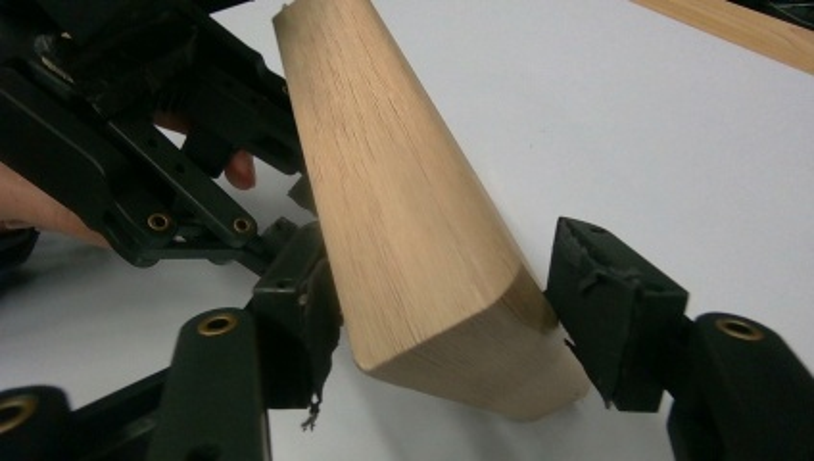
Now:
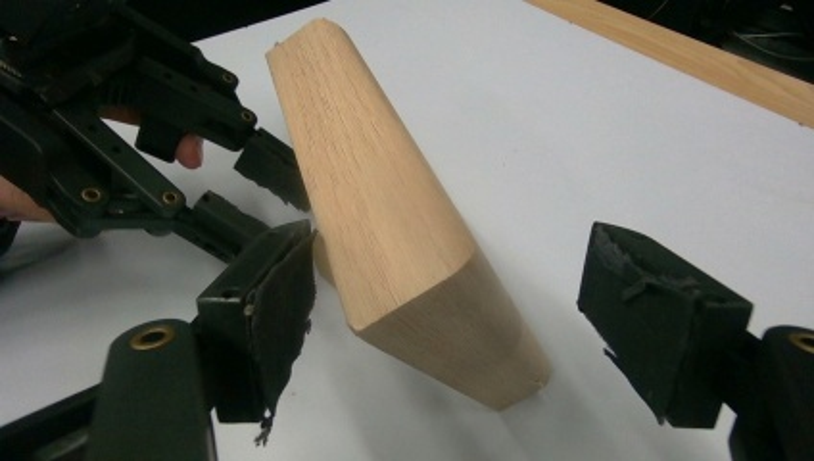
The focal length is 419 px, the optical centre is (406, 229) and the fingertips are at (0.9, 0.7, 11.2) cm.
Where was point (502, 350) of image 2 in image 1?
[539, 371]
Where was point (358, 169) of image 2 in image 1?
[371, 159]
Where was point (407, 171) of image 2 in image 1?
[433, 163]
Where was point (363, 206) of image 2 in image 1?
[377, 207]
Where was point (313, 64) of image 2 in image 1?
[324, 28]
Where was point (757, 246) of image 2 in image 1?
out of view
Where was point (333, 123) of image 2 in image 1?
[344, 101]
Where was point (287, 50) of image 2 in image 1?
[295, 13]
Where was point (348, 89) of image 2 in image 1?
[362, 58]
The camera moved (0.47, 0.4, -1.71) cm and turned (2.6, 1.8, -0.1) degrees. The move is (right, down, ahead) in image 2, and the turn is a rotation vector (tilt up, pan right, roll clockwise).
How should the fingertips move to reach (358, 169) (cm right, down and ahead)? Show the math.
Same point in image 1: (371, 159)
Lens distortion: small
With the camera's turn undone = (371, 159) rotated by (-2.6, -1.8, 0.1) degrees = (358, 178)
Parallax in y = 178 - 169 = 9 px, too small to triangulate
Depth: about 10.4 cm
Right of the camera = (x - centre x) * depth / focal length = (358 - 406) * 10.4 / 419 = -1.2 cm
Down from the camera = (y - centre y) * depth / focal length = (169 - 229) * 10.4 / 419 = -1.5 cm
Offset = (right, down, depth) - fingertips = (-1.2, -1.5, 10.4) - (0.9, 0.7, 11.2) = (-2.1, -2.2, -0.8) cm
Between the fingers? no
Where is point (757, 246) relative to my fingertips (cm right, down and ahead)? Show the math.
Same point in image 1: out of view, so can't triangulate
Depth: about 22.1 cm
Right of the camera: about 18.7 cm
Down from the camera: about 0.9 cm
Offset = (right, down, depth) - fingertips = (18.7, 0.9, 22.1) - (0.9, 0.7, 11.2) = (17.8, 0.2, 10.9) cm
Between the fingers? no
